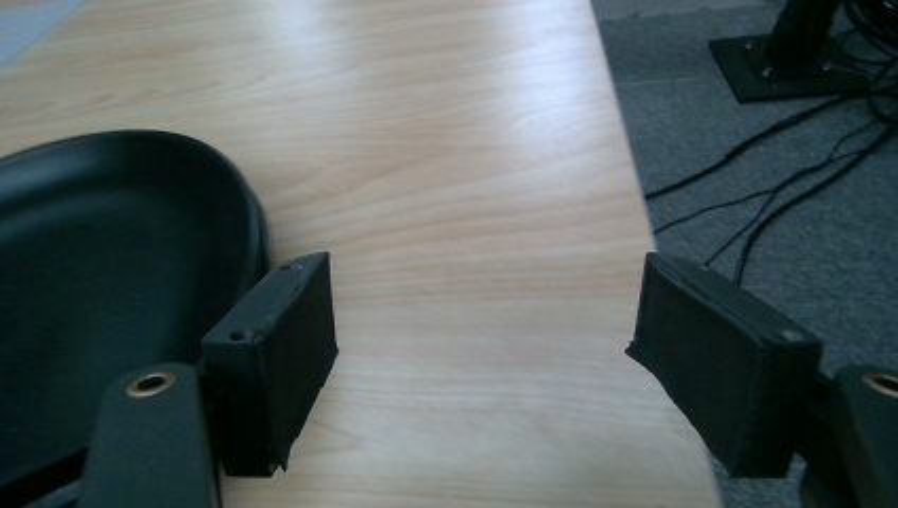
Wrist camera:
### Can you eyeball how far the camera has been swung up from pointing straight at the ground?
approximately 39°

